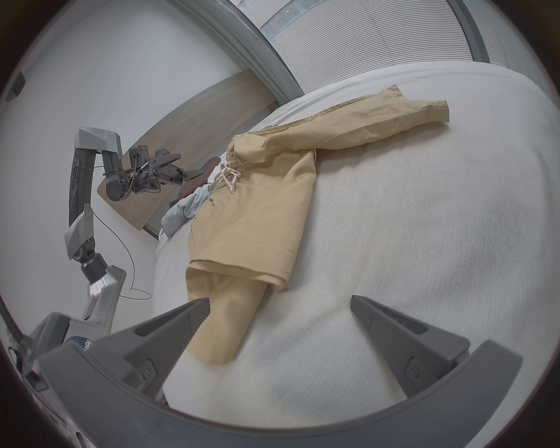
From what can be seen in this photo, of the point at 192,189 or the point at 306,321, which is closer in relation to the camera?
the point at 306,321

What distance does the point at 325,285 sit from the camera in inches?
3.71

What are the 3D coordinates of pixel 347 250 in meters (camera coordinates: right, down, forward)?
(0.048, 0.018, 0.100)

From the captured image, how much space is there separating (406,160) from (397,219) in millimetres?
70

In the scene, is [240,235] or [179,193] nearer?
[240,235]

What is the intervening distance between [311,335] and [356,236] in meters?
0.07

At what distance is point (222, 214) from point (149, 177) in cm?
20.9

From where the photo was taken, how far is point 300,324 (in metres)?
0.09

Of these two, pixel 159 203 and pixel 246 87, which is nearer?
pixel 159 203

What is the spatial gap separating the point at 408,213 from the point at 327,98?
0.58 m

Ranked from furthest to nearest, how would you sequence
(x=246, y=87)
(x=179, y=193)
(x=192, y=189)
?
(x=246, y=87), (x=179, y=193), (x=192, y=189)

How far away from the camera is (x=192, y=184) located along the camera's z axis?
0.53 metres

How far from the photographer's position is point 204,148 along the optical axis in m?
0.90

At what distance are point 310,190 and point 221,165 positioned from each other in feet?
1.04

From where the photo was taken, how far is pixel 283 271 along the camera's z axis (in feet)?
0.33

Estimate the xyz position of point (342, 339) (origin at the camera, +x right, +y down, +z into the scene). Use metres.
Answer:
(0.034, 0.063, 0.067)

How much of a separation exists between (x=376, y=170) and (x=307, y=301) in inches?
5.18

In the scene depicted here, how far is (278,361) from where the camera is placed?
0.07 metres

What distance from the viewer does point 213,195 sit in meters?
0.37

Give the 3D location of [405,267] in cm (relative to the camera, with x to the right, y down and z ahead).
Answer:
(7.2, 2.5, 6.9)

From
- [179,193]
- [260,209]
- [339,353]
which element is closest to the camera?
[339,353]

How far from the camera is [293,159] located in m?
0.22

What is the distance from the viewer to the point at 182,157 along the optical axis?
0.82 meters
